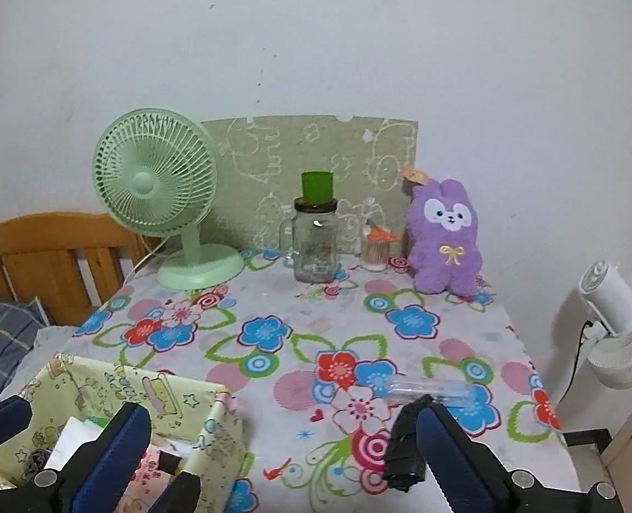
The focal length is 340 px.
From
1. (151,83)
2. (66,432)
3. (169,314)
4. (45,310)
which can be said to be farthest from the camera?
(45,310)

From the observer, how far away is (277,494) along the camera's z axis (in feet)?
0.799

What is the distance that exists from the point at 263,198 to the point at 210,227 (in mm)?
141

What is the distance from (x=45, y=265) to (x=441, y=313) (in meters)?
1.041

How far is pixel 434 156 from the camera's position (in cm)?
62.7

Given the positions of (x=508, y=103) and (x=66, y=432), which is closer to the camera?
(x=66, y=432)

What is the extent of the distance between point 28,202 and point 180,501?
106.8cm

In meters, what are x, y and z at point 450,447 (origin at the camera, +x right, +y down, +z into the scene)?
(0.041, 0.054, 0.083)

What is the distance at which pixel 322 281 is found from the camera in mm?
598

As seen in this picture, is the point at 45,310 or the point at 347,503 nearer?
the point at 347,503

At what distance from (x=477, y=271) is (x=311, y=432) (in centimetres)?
42.3

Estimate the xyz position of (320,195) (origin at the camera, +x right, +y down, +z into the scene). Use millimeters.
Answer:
(8, -100, 551)

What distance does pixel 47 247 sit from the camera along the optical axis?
751 mm

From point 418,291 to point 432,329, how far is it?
0.110m

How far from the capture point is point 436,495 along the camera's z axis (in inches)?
9.42

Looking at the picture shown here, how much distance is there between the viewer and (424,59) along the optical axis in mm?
551

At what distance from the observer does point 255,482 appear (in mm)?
254

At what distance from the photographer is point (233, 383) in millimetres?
373

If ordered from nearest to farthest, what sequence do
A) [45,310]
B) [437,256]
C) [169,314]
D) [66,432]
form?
[66,432] → [169,314] → [437,256] → [45,310]

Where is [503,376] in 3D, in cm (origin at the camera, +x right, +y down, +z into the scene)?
(25.3, 14.6, 38.2)

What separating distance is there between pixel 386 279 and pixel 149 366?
428 millimetres

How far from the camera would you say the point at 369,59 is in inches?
22.26

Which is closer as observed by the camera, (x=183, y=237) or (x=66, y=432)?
(x=66, y=432)
